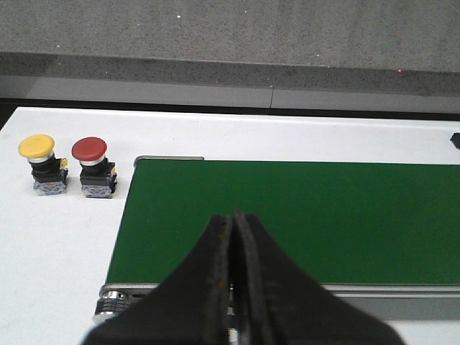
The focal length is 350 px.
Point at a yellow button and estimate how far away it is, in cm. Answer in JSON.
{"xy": [36, 146], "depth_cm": 40.5}
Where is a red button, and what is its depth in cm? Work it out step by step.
Position in the image: (88, 149)
Edge pixels: (72, 149), (106, 149)
Apparent size = 106 - 72 = 34 px
Real size: about 3.7 cm
Distance from the camera = focal length * real size / apparent size = 350 * 3.7 / 34 = 38.1 cm
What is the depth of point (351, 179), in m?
0.394
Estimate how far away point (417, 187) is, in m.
0.388
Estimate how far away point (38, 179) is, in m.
0.429
